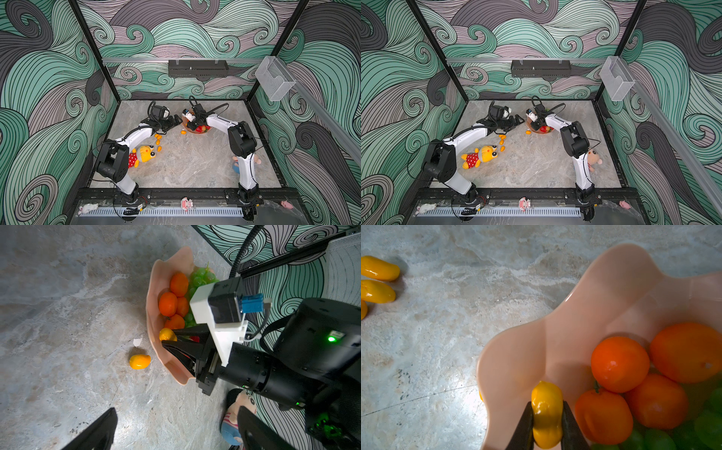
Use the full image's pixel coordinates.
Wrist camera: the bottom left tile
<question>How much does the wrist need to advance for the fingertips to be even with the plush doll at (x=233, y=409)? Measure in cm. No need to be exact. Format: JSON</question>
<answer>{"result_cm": 23}</answer>
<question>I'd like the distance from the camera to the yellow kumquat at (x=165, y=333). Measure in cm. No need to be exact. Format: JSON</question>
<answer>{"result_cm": 21}</answer>
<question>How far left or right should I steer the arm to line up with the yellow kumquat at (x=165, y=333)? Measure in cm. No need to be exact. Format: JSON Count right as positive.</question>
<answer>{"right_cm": -2}</answer>
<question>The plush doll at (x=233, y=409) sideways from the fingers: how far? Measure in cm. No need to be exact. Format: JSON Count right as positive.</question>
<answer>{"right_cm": 20}</answer>
